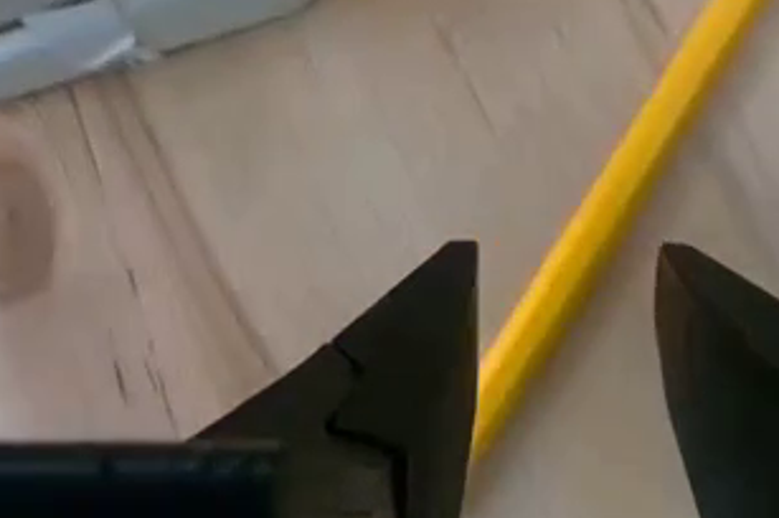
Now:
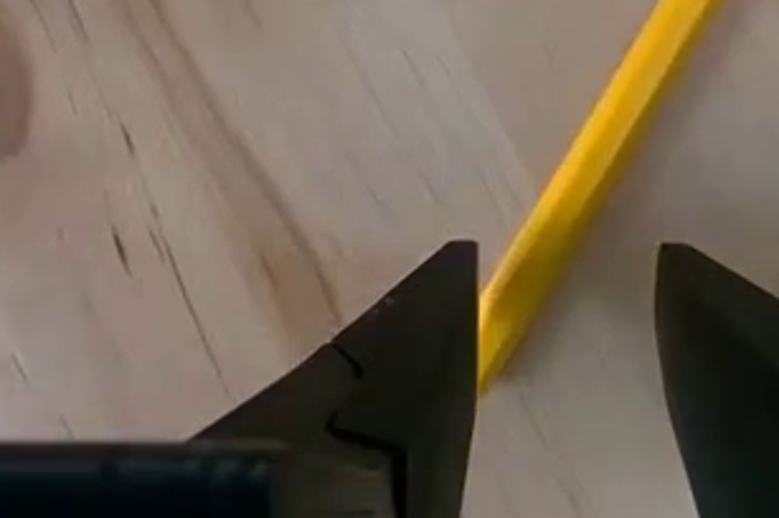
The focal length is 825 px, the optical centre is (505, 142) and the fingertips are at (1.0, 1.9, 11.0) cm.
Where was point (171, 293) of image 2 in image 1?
[161, 422]
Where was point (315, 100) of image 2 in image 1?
[294, 249]
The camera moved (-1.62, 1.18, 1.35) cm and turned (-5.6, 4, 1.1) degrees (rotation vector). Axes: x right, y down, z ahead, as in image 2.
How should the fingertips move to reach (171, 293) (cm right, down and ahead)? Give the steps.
Match in image 1: (161, 422)
Lens distortion: small
Without the rotation = (161, 422) rotated by (5.6, -4, -1.1) degrees = (107, 349)
Shift in x = 107 - 171 = -64 px
Pixels from centre = 107 - 505 = -398 px
Depth = (focal length × move right - pixels from centre × move ahead) / shift = (825 × (-1.62) - (-398) × 1.35) / (-64) = (-1336.5 - (-537.3)) / (-64) = -799.2 / (-64) = 12.5 cm
Right of the camera = (x - centre x) × depth / focal length = (171 - 505) × 12.5 / 825 = -5.1 cm
Down from the camera = (y - centre y) × depth / focal length = (293 - 142) × 12.5 / 825 = 2.3 cm
From the fingertips = (right, down, depth) - fingertips = (-5.1, 2.3, 12.5) - (1.0, 1.9, 11.0) = (-6.1, 0.4, 1.5) cm
Would the fingertips close on that exact spot? no
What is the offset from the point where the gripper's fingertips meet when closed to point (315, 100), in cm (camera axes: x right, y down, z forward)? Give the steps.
Match in image 1: (294, 249)
Lens distortion: small
Without the rotation = (294, 249) rotated by (5.6, -4, -1.1) degrees = (235, 174)
Shift in x = 235 - 315 = -80 px
Pixels from centre = 235 - 505 = -270 px
Depth = (focal length × move right - pixels from centre × move ahead) / shift = (825 × (-1.62) - (-270) × 1.35) / (-80) = (-1336.5 - (-364.5)) / (-80) = -972 / (-80) = 12.2 cm
Right of the camera = (x - centre x) × depth / focal length = (315 - 505) × 12.2 / 825 = -2.8 cm
Down from the camera = (y - centre y) × depth / focal length = (100 - 142) × 12.2 / 825 = -0.6 cm
From the fingertips = (right, down, depth) - fingertips = (-2.8, -0.6, 12.2) - (1.0, 1.9, 11.0) = (-3.8, -2.5, 1.2) cm
Would the fingertips close on that exact spot? no
